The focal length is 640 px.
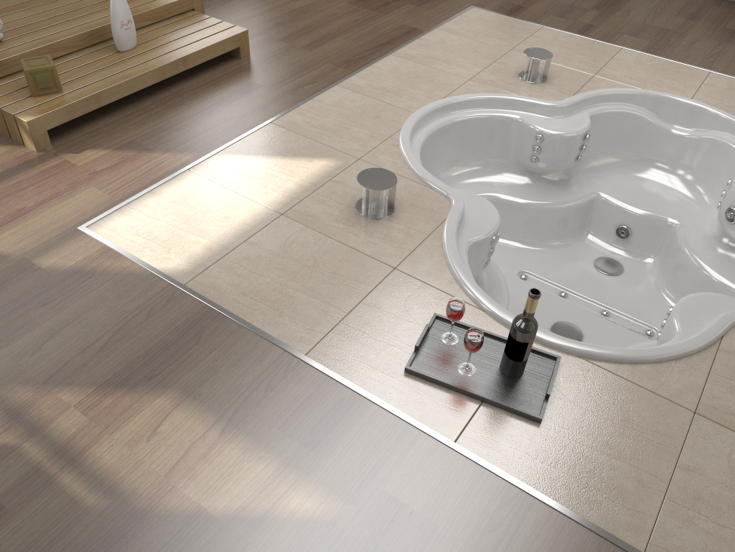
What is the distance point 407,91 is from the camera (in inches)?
125

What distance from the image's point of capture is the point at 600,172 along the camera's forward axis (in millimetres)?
3424

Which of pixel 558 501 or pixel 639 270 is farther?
pixel 639 270

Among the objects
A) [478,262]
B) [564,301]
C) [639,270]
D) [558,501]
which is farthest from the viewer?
[639,270]

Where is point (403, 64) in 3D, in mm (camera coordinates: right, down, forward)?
(195, -1138, 3426)

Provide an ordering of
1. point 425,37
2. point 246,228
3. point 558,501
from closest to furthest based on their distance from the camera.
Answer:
point 558,501, point 246,228, point 425,37

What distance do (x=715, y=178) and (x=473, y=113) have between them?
126cm

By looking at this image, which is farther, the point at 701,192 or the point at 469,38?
the point at 469,38

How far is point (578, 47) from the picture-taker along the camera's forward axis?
372cm

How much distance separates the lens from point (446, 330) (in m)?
1.96

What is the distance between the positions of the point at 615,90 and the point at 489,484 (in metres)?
2.44

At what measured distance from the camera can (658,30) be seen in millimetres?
3993

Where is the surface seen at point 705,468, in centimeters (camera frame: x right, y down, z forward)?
(87, 50, 165)

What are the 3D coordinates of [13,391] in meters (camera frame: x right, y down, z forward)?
(-0.96, 0.31, 1.72)

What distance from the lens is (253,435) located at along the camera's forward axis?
1652 mm

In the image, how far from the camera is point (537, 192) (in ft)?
10.7

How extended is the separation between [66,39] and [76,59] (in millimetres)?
94

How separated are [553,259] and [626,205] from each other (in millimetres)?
459

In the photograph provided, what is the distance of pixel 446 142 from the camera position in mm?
3154

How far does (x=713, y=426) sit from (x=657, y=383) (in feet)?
0.59

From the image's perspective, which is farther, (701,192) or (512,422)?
(701,192)

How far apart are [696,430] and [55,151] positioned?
2529mm

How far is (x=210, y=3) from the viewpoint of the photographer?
3965 millimetres
